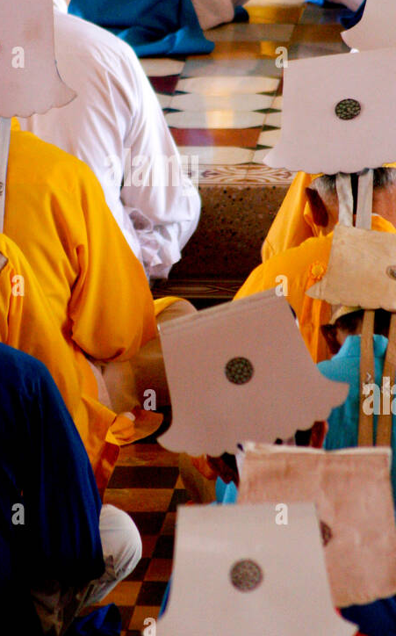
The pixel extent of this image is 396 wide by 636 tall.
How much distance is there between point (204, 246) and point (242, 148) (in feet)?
1.19

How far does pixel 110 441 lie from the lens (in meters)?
3.64

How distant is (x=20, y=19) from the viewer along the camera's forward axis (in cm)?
337

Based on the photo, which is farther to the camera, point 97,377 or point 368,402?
point 97,377

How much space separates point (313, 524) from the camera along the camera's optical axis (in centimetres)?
201

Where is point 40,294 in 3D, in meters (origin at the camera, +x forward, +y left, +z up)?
(3.29, 0.28, 0.04)

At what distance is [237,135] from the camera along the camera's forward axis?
520 centimetres

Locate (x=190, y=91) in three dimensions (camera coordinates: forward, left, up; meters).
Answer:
(5.47, 0.02, 0.68)

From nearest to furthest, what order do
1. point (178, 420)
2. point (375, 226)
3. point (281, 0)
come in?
1. point (178, 420)
2. point (375, 226)
3. point (281, 0)

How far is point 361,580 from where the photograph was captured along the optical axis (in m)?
2.23

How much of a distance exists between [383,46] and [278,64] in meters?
2.17

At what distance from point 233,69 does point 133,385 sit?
2146 mm

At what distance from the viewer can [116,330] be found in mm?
3565

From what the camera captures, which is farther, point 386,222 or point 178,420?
point 386,222

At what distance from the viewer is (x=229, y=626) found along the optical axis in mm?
1999

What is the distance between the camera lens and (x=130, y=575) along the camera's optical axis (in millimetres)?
3837

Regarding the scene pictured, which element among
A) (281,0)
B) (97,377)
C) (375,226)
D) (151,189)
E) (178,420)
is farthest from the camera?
(281,0)

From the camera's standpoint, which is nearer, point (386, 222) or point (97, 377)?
point (386, 222)

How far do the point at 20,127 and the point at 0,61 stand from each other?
0.83 m

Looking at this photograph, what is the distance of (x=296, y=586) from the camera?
2.02 meters

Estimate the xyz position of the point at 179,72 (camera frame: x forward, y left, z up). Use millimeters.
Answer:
(5611, 56, 754)

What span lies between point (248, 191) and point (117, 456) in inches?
53.2

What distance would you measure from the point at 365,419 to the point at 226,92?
2.90 meters
